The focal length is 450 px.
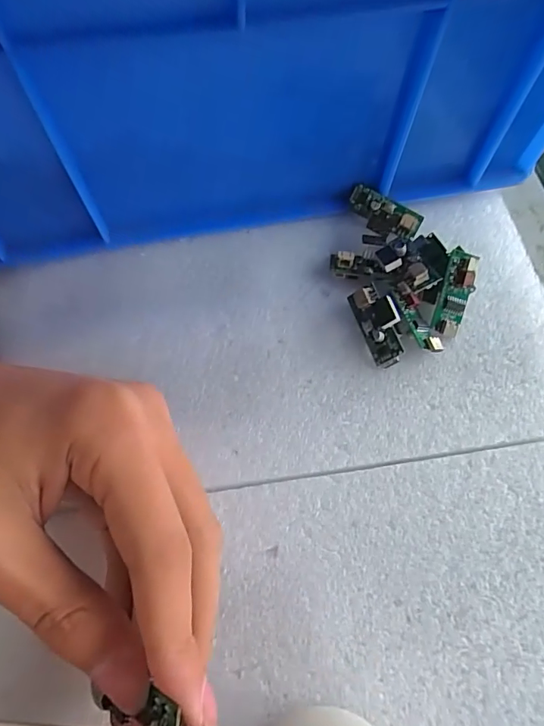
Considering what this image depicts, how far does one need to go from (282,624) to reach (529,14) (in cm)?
24.5

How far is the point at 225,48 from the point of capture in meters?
0.150

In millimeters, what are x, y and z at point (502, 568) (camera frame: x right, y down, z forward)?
(89, 80, 176)

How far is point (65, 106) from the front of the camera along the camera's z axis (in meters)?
0.165

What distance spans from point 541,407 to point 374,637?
0.120 meters

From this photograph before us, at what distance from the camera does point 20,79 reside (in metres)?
0.151

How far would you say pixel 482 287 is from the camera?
0.222 meters

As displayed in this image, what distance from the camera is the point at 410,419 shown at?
0.199 meters

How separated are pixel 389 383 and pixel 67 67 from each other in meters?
0.170

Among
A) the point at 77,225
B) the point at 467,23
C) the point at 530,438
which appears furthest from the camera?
the point at 77,225

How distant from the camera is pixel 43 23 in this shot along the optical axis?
134mm

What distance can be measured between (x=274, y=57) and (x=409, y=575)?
7.76 inches

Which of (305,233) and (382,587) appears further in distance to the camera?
(305,233)

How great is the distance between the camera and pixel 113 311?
0.739 ft

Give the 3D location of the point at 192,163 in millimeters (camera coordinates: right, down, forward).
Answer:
(-36, -90, 204)

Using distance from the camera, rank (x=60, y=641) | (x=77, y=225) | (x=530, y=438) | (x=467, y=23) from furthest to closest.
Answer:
(x=77, y=225), (x=530, y=438), (x=467, y=23), (x=60, y=641)

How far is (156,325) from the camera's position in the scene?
0.219 m

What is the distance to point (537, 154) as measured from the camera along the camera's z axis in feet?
0.771

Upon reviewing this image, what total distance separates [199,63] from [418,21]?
77 mm

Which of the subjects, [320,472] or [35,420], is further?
[320,472]

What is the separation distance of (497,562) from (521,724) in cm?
5.1

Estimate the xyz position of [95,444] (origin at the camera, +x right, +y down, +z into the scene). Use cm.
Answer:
(-4.9, 2.3, 12.6)
